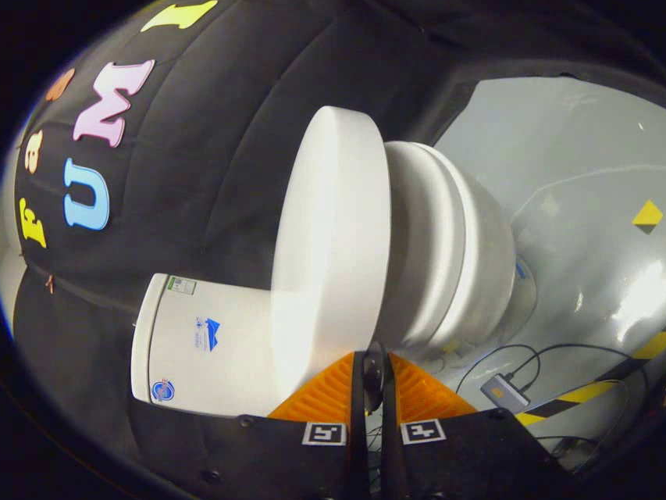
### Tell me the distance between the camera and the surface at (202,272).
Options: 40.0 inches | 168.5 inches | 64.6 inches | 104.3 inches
40.0 inches

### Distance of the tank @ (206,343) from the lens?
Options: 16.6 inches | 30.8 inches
16.6 inches

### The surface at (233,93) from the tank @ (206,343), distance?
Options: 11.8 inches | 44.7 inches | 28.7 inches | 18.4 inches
28.7 inches

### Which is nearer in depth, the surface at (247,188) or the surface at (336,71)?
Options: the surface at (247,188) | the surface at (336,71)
the surface at (336,71)

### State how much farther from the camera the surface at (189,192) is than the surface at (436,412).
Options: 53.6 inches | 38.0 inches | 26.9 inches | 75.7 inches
26.9 inches

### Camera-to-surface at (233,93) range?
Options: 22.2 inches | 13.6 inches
22.2 inches

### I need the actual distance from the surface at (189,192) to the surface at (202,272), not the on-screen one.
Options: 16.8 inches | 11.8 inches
16.8 inches

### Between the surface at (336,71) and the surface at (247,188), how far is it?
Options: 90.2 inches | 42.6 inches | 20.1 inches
20.1 inches

